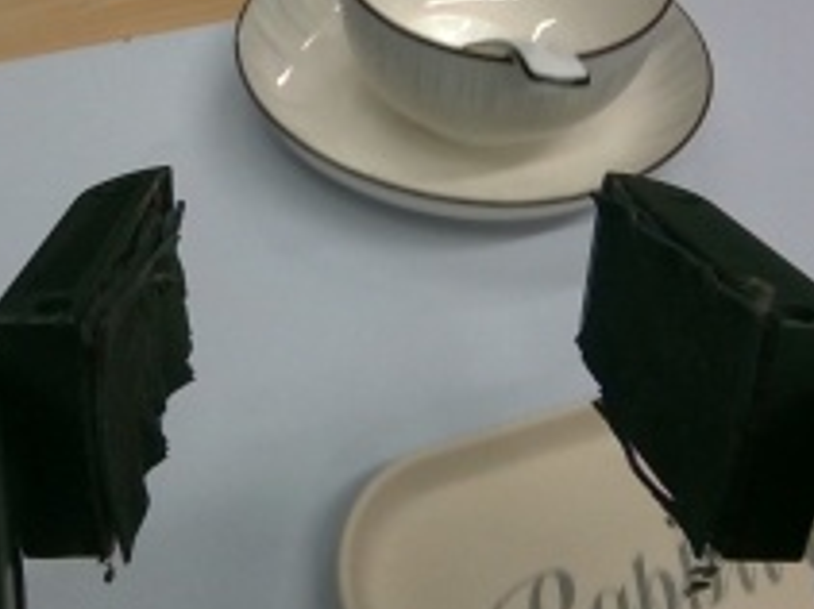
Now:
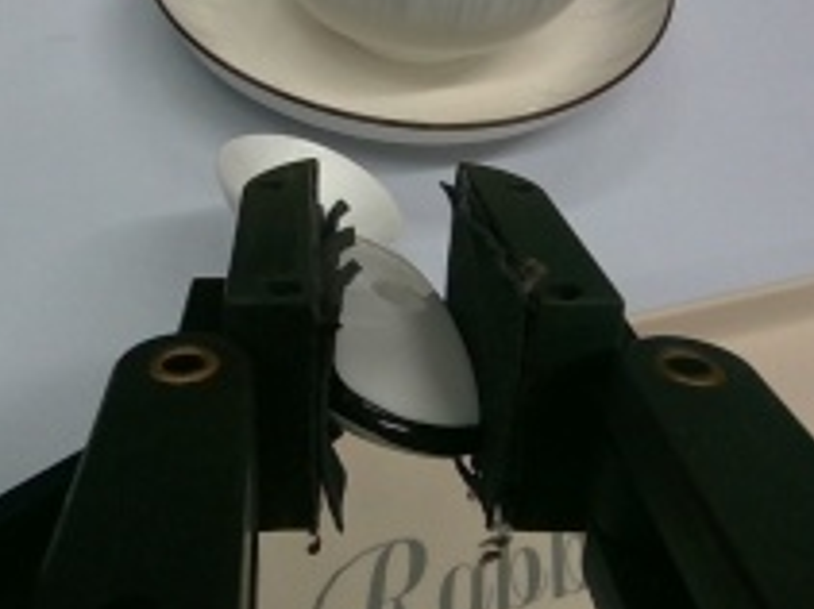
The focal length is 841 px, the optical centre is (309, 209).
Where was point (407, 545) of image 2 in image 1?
[555, 575]
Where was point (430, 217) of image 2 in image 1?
[522, 284]
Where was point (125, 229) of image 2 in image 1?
[254, 314]
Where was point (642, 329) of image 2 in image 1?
hidden
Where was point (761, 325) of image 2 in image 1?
out of view
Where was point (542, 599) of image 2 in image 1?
out of view
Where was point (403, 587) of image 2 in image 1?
out of view
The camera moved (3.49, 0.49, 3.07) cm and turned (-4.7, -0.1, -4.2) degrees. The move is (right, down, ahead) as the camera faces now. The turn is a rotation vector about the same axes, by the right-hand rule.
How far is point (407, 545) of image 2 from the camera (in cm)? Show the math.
Match in image 1: (555, 575)
Lens distortion: small
Corrected for the turn = (555, 575) rotated by (4.7, 0.1, 4.2) degrees = (525, 512)
Parallax in x = 525 - 407 = 118 px
Pixels from centre = 525 - 309 = 216 px
Depth = (focal length * move right - pixels from centre * move ahead) / parallax = (841 * 3.49 - 216 * 3.07) / 118 = (2935.09 - 663.12) / 118 = 2271.97 / 118 = 19.3 cm
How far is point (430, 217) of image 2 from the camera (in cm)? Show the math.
Match in image 1: (522, 284)
Lens distortion: small
Corrected for the turn = (522, 284) rotated by (4.7, 0.1, 4.2) degrees = (519, 230)
Parallax in x = 519 - 430 = 89 px
Pixels from centre = 519 - 309 = 210 px
Depth = (focal length * move right - pixels from centre * move ahead) / parallax = (841 * 3.49 - 210 * 3.07) / 89 = (2935.09 - 644.7) / 89 = 2290.39 / 89 = 25.7 cm
